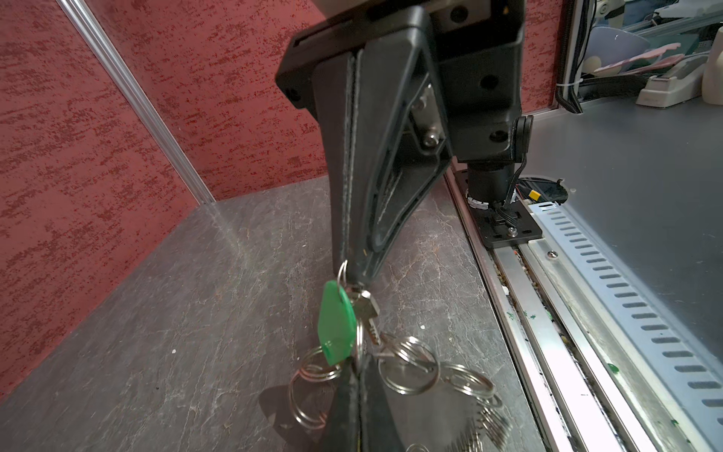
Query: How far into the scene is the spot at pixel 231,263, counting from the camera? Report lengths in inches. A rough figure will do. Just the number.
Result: 19
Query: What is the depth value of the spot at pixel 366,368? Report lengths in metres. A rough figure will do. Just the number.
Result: 0.08
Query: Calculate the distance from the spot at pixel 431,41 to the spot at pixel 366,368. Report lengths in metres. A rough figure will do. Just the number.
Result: 0.11
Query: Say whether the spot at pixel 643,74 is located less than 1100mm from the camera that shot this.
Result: yes
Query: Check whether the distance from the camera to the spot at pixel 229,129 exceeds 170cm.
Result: no
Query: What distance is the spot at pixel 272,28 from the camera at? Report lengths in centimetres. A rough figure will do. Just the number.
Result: 57
